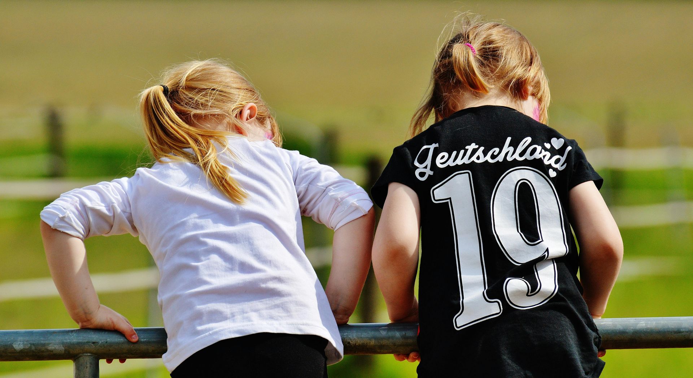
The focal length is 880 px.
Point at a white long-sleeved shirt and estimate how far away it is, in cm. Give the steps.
Location: (224, 243)
Edges: (41, 212), (365, 212)
Apparent size = 365 − 41 = 324 px
Physical size ≈ 45.8 cm
Depth = focal length × physical size ÷ apparent size = 880 × 45.8 ÷ 324 = 124.4 cm
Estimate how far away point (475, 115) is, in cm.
128.6
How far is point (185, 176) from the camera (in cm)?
129.2
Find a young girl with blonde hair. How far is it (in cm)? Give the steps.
Location: (494, 222)
Edges: (466, 14), (513, 374)
Apparent size = √((513 − 466)² + (374 − 14)²) = 363 px
Physical size ≈ 50.2 cm
Depth = focal length × physical size ÷ apparent size = 880 × 50.2 ÷ 363 = 121.7 cm
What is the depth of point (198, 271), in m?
1.201
